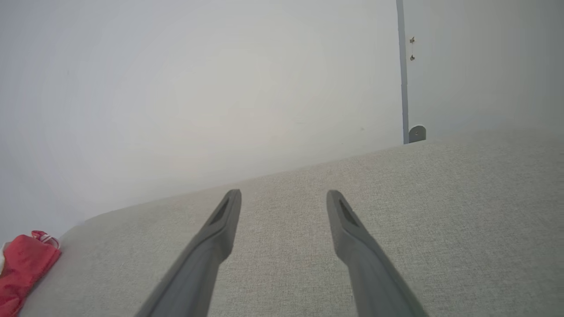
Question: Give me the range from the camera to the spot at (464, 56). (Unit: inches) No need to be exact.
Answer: 19

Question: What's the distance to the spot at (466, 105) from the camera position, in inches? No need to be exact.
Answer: 22

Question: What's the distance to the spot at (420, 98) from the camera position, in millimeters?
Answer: 550

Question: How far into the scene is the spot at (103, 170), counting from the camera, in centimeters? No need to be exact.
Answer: 72

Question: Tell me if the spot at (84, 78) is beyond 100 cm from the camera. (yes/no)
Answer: no

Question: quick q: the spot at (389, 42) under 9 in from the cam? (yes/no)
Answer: no

